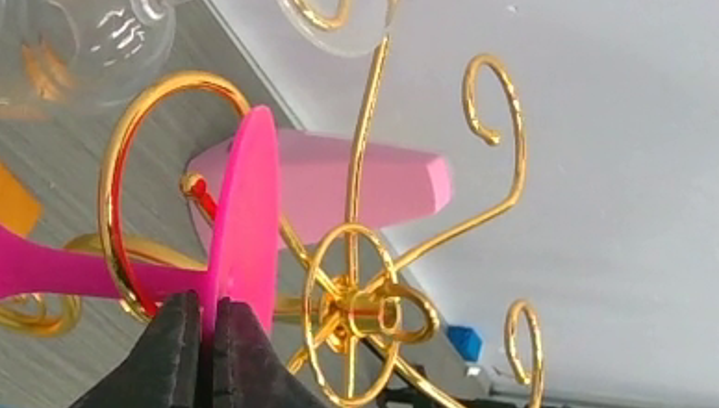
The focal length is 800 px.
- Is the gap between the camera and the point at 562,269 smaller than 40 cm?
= no
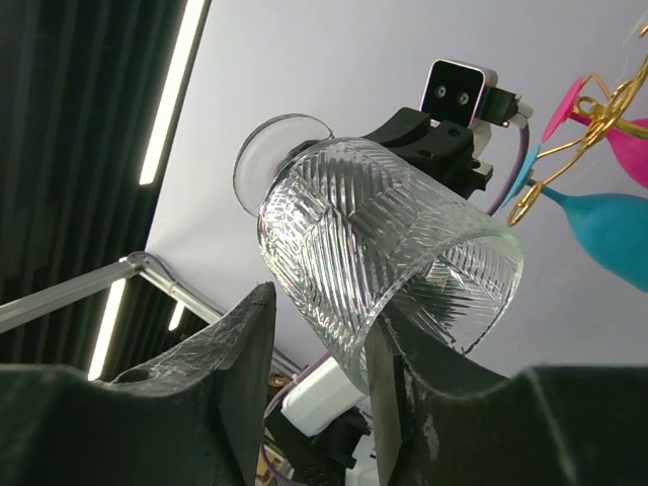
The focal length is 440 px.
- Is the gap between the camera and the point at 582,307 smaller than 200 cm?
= yes
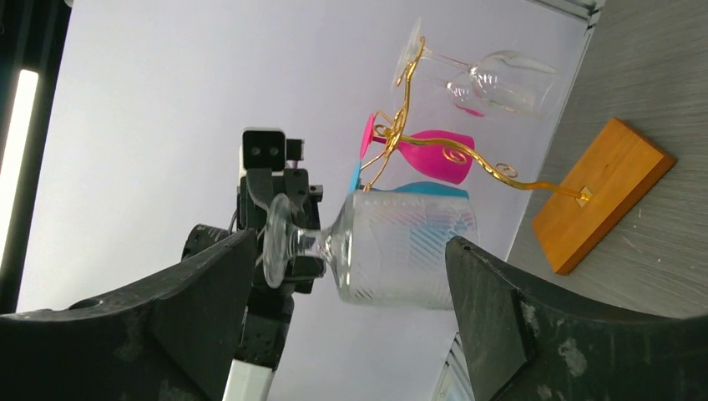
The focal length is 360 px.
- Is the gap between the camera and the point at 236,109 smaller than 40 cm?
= no
